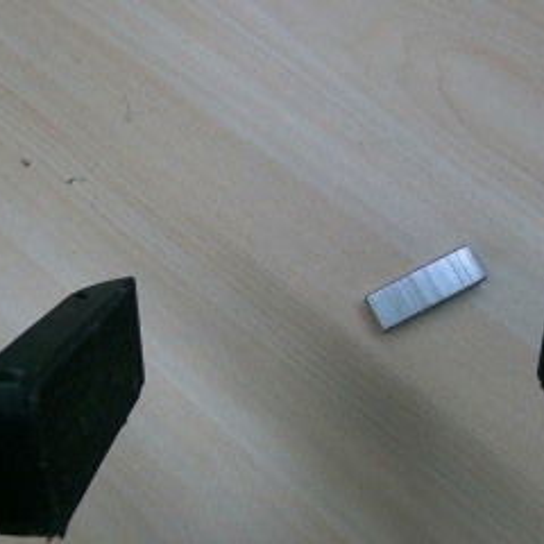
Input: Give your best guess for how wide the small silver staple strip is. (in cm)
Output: 1.2
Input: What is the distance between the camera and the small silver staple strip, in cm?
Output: 15.3
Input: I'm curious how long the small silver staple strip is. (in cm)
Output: 3.6
